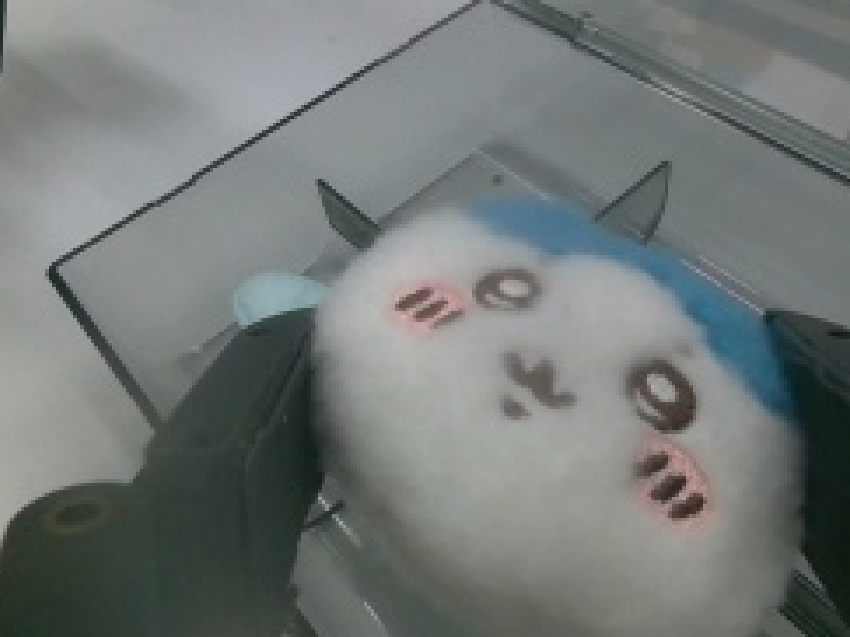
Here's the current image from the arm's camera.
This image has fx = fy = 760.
narrower than 90 millimeters, the small plush toy?
1: No
2: Yes

2

